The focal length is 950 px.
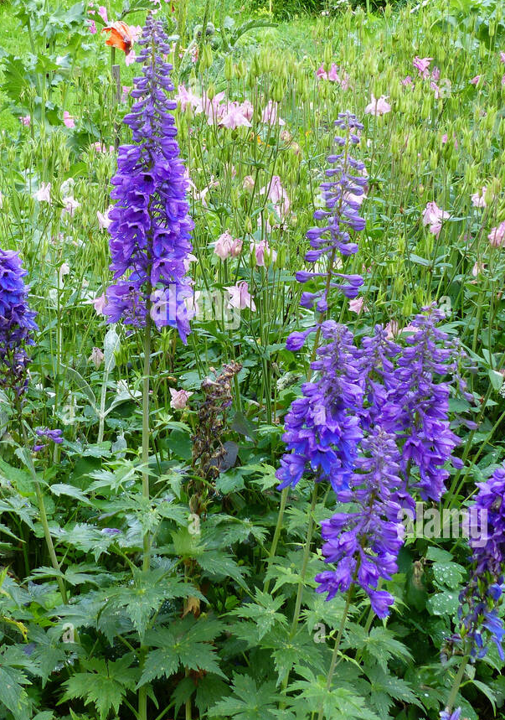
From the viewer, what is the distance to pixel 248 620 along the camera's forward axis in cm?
249

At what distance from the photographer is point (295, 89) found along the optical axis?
3.98 m

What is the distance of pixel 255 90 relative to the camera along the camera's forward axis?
3559 millimetres

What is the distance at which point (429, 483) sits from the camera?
2213 millimetres

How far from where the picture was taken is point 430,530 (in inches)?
110

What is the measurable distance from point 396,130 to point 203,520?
2100mm

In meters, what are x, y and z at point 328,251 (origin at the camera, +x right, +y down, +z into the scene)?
(0.18, -0.26, 2.29)

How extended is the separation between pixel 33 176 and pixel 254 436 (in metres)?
1.71

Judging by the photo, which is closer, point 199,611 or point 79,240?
point 199,611

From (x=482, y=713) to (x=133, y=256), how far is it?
1773 millimetres

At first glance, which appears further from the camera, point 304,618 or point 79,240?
point 79,240

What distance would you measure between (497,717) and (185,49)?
2898mm

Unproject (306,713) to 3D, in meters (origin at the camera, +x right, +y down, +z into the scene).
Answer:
(0.12, 0.80, 2.18)

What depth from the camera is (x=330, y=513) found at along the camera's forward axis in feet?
7.79

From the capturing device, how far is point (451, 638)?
2161 mm

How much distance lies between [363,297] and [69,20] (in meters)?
2.64

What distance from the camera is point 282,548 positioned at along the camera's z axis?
8.86 ft

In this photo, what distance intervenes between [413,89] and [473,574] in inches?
114

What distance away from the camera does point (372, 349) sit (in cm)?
213

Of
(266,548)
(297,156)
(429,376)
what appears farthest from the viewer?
(297,156)

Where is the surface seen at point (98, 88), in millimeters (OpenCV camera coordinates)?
(-740, -1304, 4492)

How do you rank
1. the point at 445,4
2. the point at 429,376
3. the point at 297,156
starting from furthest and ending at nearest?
the point at 445,4 → the point at 297,156 → the point at 429,376

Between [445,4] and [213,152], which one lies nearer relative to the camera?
[213,152]
